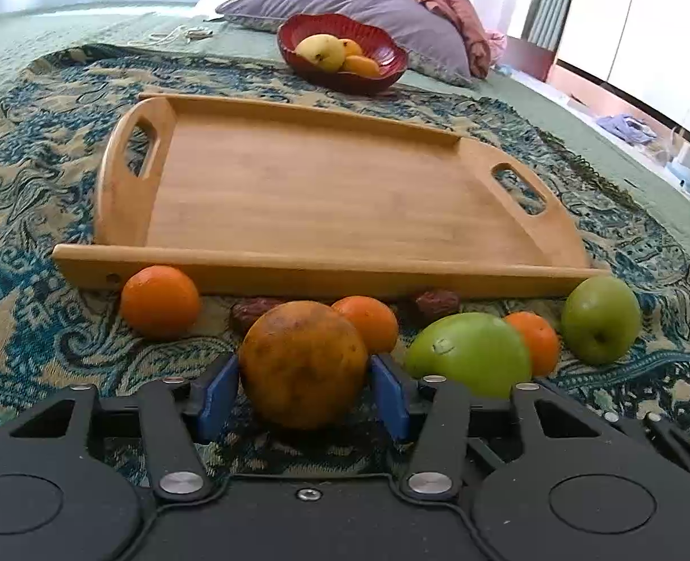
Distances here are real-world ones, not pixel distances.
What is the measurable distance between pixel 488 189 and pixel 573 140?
58.3 cm

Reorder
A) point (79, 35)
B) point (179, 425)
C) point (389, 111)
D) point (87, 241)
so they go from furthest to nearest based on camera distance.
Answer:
point (79, 35), point (389, 111), point (87, 241), point (179, 425)

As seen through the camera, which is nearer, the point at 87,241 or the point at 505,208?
the point at 87,241

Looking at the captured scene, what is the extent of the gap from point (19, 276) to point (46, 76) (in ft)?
1.439

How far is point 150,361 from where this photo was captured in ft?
0.543

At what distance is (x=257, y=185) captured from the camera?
0.959ft

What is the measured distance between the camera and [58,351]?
0.155 m

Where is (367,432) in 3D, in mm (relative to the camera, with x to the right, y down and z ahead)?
(10, 64, 172)

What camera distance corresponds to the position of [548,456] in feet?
0.217

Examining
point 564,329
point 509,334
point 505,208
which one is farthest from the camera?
point 505,208

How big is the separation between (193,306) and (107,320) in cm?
4.7

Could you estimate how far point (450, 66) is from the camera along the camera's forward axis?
0.906m

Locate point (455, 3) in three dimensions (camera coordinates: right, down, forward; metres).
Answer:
(0.333, -0.776, 0.988)

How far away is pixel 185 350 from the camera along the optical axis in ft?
0.573

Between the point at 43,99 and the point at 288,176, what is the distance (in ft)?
1.085

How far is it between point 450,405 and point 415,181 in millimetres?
294

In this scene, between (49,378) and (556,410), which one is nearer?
(556,410)

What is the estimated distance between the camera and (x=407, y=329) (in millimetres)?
226

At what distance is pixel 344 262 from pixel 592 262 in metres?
0.262

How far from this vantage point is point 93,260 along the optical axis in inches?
6.80

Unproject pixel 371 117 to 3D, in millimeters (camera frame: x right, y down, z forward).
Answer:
(30, -170, 421)

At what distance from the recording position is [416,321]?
230 millimetres

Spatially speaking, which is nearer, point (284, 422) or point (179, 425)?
point (179, 425)
